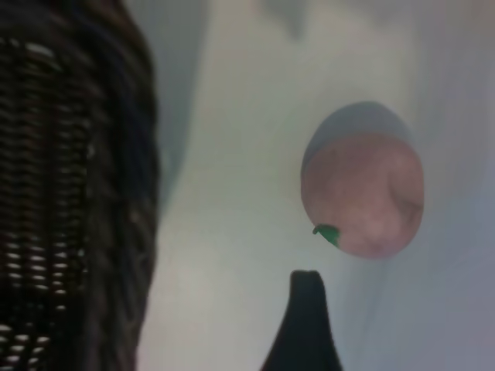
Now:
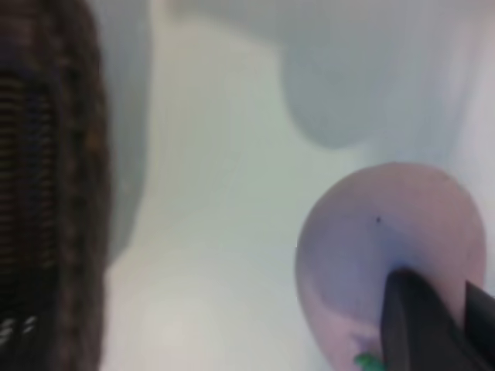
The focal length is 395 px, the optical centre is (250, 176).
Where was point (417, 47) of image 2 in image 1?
out of view
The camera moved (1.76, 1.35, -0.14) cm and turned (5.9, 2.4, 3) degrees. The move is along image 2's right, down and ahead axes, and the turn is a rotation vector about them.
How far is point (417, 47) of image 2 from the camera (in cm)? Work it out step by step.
In image 1: out of view, so can't triangulate
Depth by eye ~ 29.4 cm
